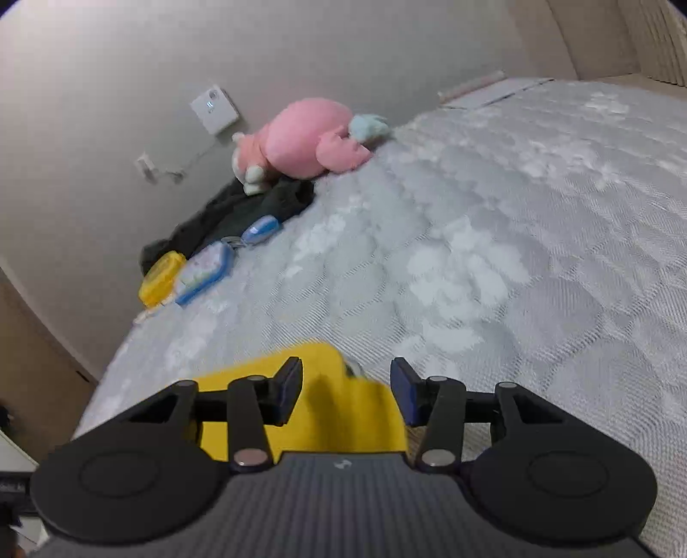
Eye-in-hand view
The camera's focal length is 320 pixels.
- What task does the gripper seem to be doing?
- It seems to be reaching for or handling a yellow item on a bed, perhaps to tidy up.
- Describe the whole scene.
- A black gripper is in front of a bed covered with pale grey, floral-patterned quilted fabric, with a bright yellow item just beyond its jaws. Further back, a pink plush toy, dark fabric and some small blue, white and yellow items lie near a plain wall. The wall has a white socket or switch plate on it.
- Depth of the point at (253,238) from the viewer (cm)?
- 61.5 cm.
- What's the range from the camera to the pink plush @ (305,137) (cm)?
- 74.8 cm.
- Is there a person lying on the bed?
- No, nobody is there.
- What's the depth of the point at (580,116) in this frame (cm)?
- 37.7 cm.
